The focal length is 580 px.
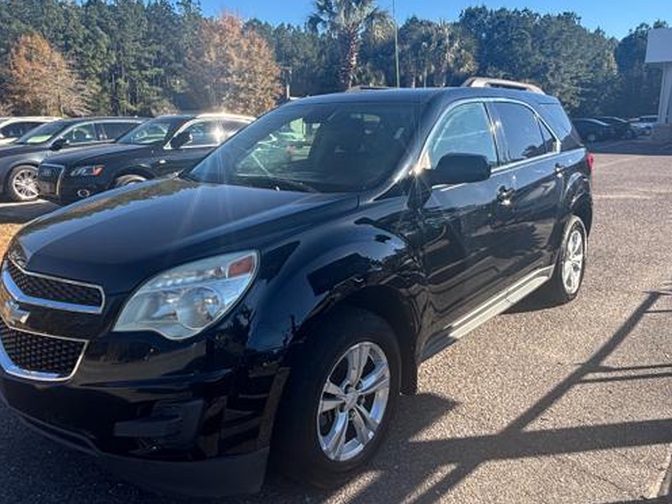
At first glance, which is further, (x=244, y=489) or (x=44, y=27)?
(x=44, y=27)

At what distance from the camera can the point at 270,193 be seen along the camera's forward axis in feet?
10.3

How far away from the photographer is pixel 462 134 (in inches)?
148

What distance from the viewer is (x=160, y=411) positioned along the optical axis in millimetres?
2184

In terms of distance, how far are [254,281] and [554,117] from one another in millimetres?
3959

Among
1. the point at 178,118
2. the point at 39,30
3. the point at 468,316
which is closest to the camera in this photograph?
the point at 468,316

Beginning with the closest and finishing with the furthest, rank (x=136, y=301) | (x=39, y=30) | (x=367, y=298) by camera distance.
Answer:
(x=136, y=301), (x=367, y=298), (x=39, y=30)

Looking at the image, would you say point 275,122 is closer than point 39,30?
Yes

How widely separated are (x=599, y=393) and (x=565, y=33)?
86.8m

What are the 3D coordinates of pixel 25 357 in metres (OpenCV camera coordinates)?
(-1.32, 0.44, 2.48)

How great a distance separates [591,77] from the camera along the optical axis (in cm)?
7197

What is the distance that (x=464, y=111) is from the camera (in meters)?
3.84

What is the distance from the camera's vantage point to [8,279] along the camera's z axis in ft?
9.01

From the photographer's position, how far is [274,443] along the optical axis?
96.8 inches

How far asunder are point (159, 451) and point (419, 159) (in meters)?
2.03

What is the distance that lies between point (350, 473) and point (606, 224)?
7785mm

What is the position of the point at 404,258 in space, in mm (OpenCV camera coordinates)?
(352, 31, 2970)

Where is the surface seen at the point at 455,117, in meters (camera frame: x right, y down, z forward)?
(0.78, -0.88, 3.73)

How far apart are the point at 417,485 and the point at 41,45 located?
52155 mm

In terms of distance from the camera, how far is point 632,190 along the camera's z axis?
13.0 metres

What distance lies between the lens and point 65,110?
145 feet

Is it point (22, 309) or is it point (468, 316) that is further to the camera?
point (468, 316)

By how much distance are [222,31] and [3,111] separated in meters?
17.9
